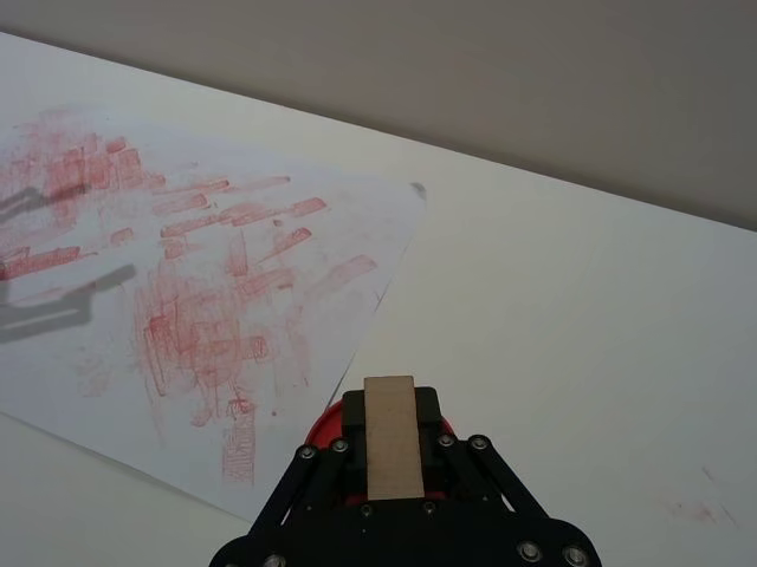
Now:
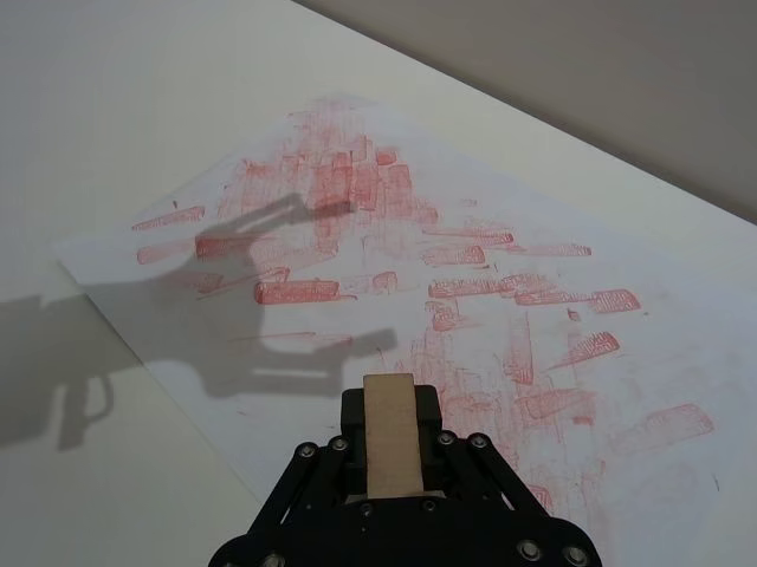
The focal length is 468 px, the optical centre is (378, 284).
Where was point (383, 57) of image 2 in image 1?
[107, 72]
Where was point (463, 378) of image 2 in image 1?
[193, 285]
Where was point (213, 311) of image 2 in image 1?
out of view
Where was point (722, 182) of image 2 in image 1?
[382, 123]
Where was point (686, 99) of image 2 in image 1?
[337, 67]
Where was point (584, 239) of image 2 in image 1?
[280, 172]
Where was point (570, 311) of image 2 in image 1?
[275, 220]
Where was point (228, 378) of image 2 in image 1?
out of view
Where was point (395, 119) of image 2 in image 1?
[121, 117]
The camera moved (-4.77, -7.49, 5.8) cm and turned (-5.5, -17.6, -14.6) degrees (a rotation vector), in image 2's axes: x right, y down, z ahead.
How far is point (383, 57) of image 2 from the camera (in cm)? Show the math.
In image 1: (107, 72)
Lens distortion: small
Without the rotation = (107, 72) rotated by (5.5, 17.6, 14.6) degrees = (326, -1)
Parallax in y = -1 − 57 = -58 px
Pixels from centre = -1 − 284 = -285 px
Depth = (focal length × move down − pixels from centre × move ahead) / parallax = (468 × (-7.49) − (-285) × 5.8) / (-58) = (-3505.32 − (-1653)) / (-58) = -1852.32 / (-58) = 31.9 cm
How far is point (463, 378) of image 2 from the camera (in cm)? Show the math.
In image 1: (193, 285)
Lens distortion: small
Without the rotation = (193, 285) rotated by (5.5, 17.6, 14.6) degrees = (354, 215)
Parallax in y = 215 − 378 = -163 px
Pixels from centre = 215 − 284 = -69 px
Depth = (focal length × move down − pixels from centre × move ahead) / parallax = (468 × (-7.49) − (-69) × 5.8) / (-163) = (-3505.32 − (-400.2)) / (-163) = -3105.12 / (-163) = 19.0 cm
